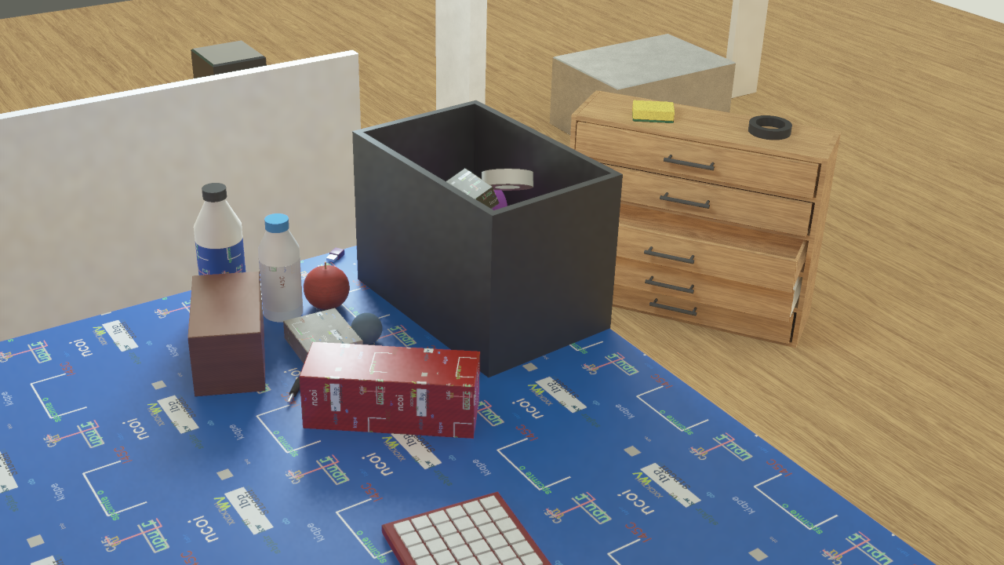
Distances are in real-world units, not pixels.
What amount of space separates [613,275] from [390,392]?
35.9cm

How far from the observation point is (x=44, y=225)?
1.864 m

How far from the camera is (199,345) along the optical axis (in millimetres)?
1415

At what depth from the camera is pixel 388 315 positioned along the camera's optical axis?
1.622 metres

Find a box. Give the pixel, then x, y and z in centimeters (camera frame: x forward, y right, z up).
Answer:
[391, 390], at (136.5, -12.3, -12.0)

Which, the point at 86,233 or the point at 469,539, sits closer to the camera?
the point at 469,539

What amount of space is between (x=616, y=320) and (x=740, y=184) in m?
0.529

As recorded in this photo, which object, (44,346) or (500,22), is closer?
(44,346)

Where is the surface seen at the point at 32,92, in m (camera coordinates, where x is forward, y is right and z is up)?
(4.779, -1.824, 0.736)

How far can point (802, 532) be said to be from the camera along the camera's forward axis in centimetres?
126.6

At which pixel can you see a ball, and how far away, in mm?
(367, 327), 1534 mm

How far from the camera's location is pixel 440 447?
4.511 ft

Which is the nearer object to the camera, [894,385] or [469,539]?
[469,539]

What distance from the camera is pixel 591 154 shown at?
3260 mm

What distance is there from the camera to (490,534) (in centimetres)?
122.6

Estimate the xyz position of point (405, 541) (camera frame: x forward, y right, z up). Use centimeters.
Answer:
(121.4, -9.5, -25.5)

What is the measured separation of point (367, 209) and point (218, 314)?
0.267 m

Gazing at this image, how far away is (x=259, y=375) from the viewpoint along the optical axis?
1.449 metres

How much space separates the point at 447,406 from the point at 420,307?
0.793 ft
